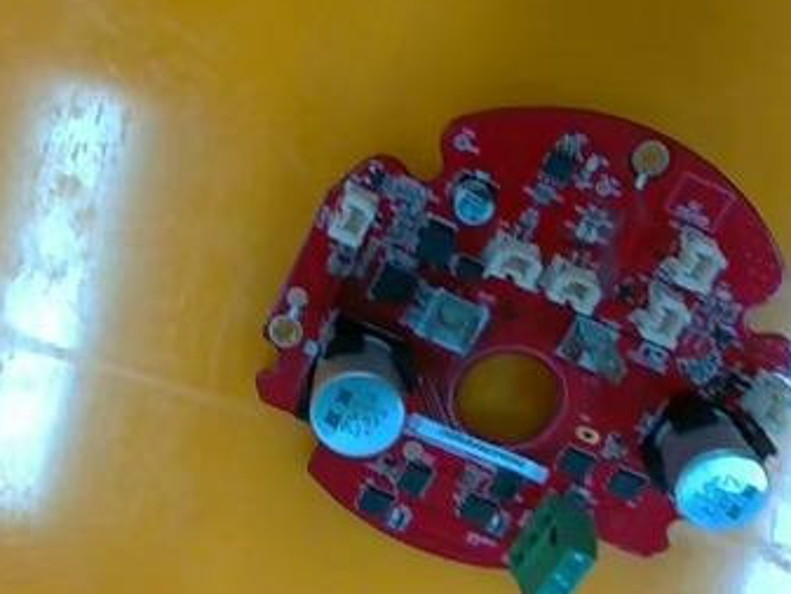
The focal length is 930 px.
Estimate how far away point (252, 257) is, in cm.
16.8
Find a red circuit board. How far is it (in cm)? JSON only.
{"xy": [569, 186], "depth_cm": 15.3}
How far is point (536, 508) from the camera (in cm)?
17.5
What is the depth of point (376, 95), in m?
0.163
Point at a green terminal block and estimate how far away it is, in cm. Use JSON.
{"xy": [557, 545], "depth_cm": 16.5}
